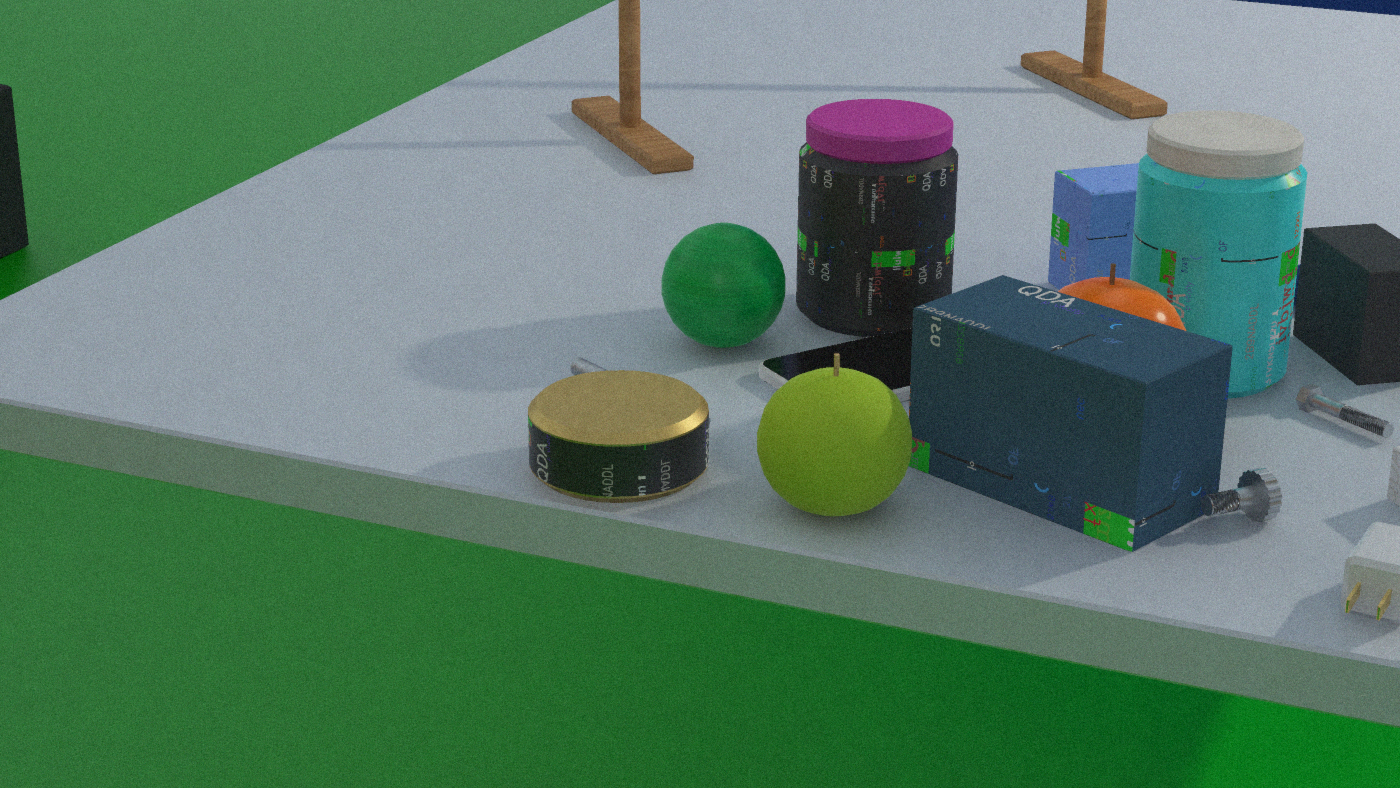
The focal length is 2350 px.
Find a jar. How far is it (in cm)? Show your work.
Location: (875, 214)
Edge pixels: (874, 335), (879, 99)
Span in pixels = sqrt((879 - 874)**2 + (335 - 99)**2) = 236 px
True span ~ 13.1 cm
Distance = focal length * true span / span in pixels = 2350 * 13.1 / 236 = 130.4 cm
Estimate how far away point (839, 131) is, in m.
1.243
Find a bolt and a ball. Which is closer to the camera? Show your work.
Bolt: at (1247, 497), depth ~ 105.4 cm
Ball: at (723, 285), depth ~ 122.2 cm
Depths: 105.4 < 122.2
Closer: bolt
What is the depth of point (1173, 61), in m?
1.838
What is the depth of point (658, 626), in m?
2.258
